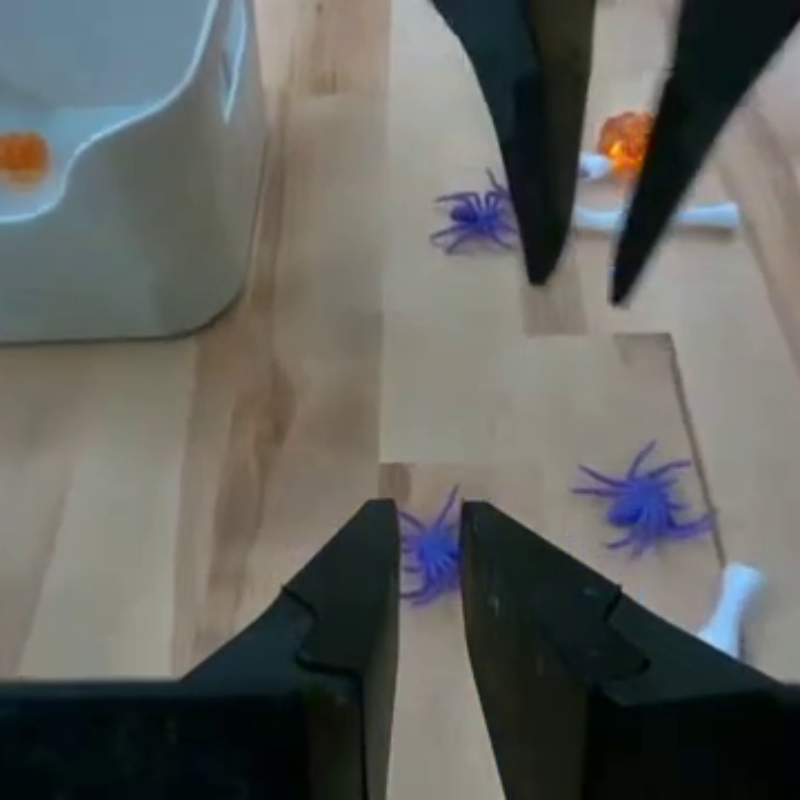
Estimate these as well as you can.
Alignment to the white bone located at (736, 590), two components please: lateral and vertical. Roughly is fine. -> right 78mm, then down 44mm
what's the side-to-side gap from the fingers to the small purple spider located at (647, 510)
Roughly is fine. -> right 63mm
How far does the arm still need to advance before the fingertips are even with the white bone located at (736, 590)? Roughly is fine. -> roughly 49mm
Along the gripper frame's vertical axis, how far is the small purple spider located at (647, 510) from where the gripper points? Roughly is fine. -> down 33mm
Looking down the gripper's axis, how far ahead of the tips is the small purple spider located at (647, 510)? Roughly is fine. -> roughly 69mm
